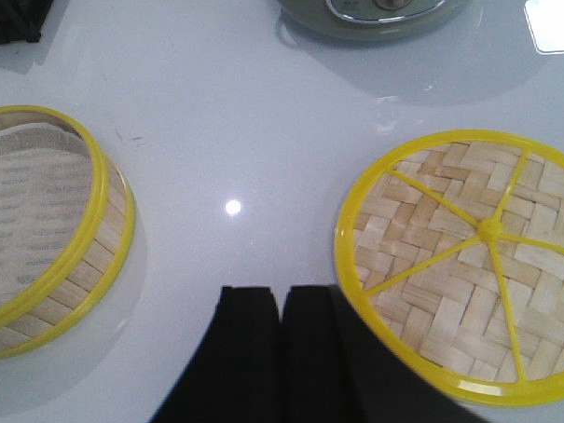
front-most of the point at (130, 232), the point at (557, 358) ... the point at (557, 358)
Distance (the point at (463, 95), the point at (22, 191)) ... 42.6 cm
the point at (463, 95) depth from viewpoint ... 44.7 cm
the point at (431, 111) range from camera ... 44.4 cm
